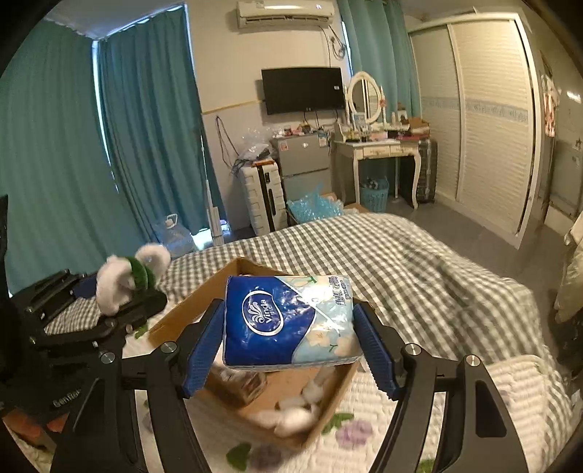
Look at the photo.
Q1. Which is farther away in this picture, the white suitcase seen at 262,196 or the grey checked blanket seen at 400,262?
a. the white suitcase
b. the grey checked blanket
A1. a.

Q2. Now find how far the toy seen at 127,280 is from the grey checked blanket seen at 400,262.
a. 44 centimeters
b. 143 centimeters
c. 79 centimeters
A2. a.

Q3. Checking: how far is the box seen at 175,320 from my camera right now?
a. 25 centimeters
b. 43 centimeters
c. 15 centimeters
d. 74 centimeters
A3. a.

Q4. Find the real distance, not the image one, between the bed stand teal curtains seen at 145,127 and the blue Vinda tissue pack seen at 287,323.
a. 406 centimeters
b. 216 centimeters
A4. b.

Q5. How far off is point 107,251 from whoever took this picture?
a. 125 centimeters
b. 80 centimeters
A5. a.

Q6. Give the 3D distance separating the white suitcase seen at 262,196 and the box seen at 175,320.
a. 298 centimeters
b. 147 centimeters
c. 209 centimeters
A6. b.

